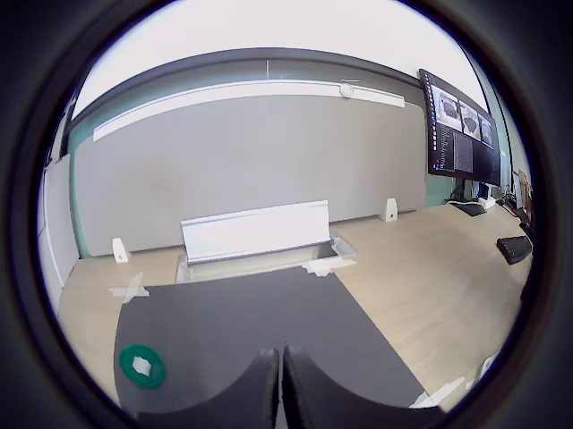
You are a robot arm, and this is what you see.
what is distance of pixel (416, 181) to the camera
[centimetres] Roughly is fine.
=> 60 centimetres.
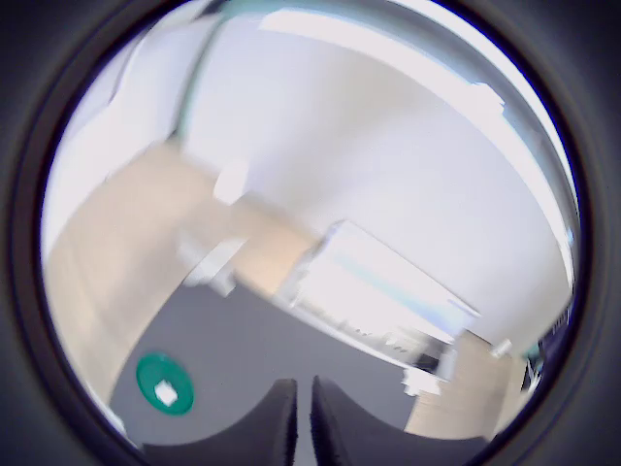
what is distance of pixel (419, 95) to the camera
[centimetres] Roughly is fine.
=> 25 centimetres.
